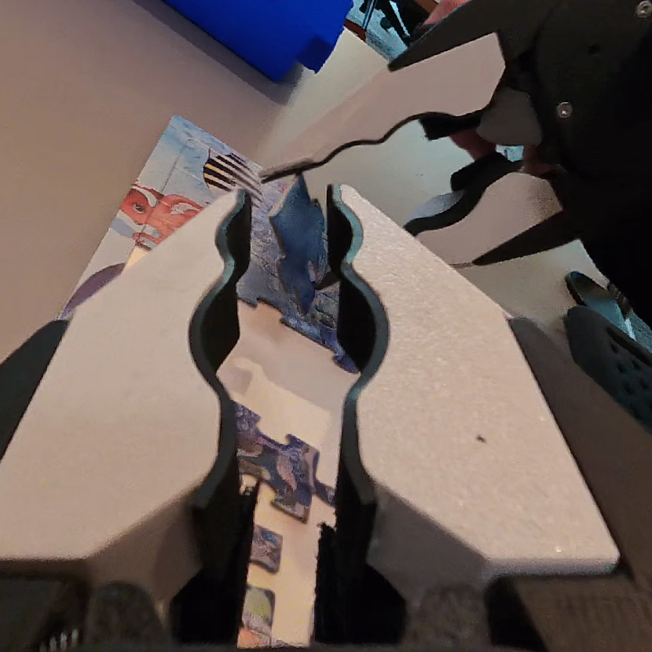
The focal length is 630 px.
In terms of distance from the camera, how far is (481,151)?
0.982ft

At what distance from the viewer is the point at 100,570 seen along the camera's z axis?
0.211 feet

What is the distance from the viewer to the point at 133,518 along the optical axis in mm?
68

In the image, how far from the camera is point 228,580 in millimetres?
216

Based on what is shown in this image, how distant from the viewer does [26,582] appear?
63 mm

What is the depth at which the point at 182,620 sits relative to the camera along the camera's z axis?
0.20 meters

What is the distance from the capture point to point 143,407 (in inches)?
3.15
